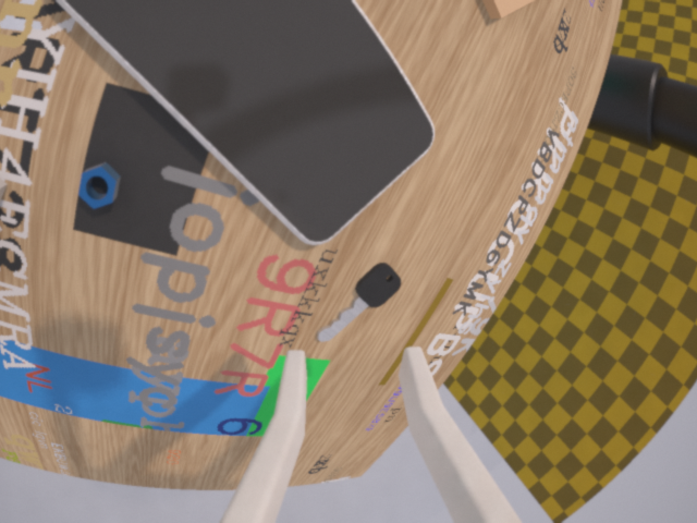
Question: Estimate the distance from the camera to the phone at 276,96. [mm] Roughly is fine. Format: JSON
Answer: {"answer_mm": 92}

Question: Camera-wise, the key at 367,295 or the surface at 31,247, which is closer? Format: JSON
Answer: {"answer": "surface at 31,247"}

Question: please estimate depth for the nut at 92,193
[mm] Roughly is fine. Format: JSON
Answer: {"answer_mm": 83}

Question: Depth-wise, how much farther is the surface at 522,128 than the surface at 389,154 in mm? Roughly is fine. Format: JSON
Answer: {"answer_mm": 32}

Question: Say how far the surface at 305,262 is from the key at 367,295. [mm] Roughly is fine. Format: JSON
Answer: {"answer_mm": 37}

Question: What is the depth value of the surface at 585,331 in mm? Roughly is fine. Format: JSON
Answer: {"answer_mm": 364}

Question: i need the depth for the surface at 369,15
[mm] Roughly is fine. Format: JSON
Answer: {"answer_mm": 96}

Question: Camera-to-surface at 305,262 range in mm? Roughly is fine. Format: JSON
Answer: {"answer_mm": 135}

